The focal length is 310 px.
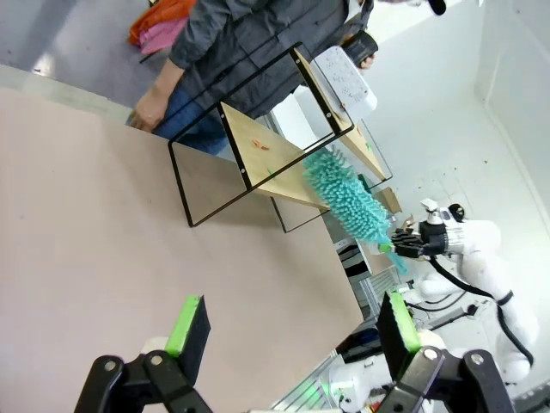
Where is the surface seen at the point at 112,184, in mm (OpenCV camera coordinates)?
(-301, -68, 495)

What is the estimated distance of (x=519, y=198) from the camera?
85.22 inches

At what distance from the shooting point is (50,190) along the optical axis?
37.6 cm

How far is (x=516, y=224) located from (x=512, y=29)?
1.603 m

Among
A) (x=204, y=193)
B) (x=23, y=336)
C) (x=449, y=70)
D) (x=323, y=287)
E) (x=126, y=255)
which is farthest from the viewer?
(x=449, y=70)

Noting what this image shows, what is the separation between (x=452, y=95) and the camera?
2.509 meters

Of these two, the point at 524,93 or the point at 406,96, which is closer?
the point at 524,93

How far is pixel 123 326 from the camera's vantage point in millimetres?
389

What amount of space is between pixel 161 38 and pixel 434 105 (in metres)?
2.435

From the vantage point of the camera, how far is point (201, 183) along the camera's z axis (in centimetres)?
73.9

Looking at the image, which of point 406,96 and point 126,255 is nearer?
point 126,255

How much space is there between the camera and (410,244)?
2.331ft

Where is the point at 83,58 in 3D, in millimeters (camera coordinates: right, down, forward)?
(-1097, -909, 1311)

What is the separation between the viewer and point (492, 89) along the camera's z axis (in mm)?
2186

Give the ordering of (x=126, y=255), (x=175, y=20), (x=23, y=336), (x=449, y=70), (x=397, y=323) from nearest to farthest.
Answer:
(x=397, y=323) < (x=23, y=336) < (x=126, y=255) < (x=175, y=20) < (x=449, y=70)

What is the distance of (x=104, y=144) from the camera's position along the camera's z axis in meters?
0.514

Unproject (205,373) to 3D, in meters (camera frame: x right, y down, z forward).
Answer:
(-0.128, 0.255, 0.473)

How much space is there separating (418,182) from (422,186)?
0.178 feet

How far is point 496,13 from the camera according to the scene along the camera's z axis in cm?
150.8

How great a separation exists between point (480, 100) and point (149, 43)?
2.949 m

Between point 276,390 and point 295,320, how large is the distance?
225mm

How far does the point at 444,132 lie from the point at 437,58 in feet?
2.726

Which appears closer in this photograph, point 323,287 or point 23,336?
point 23,336
